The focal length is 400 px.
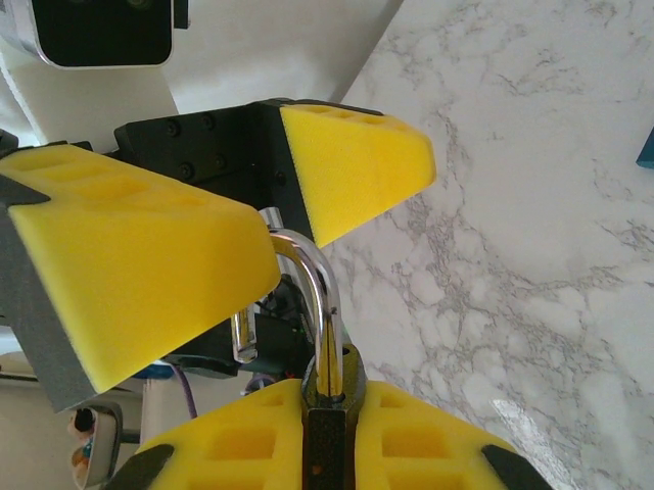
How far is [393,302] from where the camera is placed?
35.1 centimetres

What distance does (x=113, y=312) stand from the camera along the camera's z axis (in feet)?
0.205

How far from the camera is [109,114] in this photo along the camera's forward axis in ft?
0.485

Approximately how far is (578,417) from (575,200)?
4.98 inches

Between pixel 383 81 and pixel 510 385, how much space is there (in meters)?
0.365

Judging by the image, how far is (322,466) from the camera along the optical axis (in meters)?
0.068

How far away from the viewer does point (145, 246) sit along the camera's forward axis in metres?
0.061

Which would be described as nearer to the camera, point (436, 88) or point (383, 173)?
point (383, 173)

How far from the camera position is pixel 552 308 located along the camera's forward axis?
9.47 inches

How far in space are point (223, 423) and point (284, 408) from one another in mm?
12

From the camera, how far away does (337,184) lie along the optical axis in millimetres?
149

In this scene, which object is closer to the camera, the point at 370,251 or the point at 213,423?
the point at 213,423

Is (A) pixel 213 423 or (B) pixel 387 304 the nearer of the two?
(A) pixel 213 423

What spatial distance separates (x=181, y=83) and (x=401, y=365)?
18.32 inches

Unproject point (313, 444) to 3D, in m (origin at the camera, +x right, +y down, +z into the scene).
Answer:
(-0.002, 0.033, 0.068)

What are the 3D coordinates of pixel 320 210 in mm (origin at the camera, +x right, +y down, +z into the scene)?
(-3, -15, 159)

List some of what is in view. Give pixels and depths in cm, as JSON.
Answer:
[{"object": "chrome shackle", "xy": [325, 296], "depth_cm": 6.9}, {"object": "black padlock", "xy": [330, 434], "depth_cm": 6.9}]

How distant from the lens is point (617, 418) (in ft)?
0.653
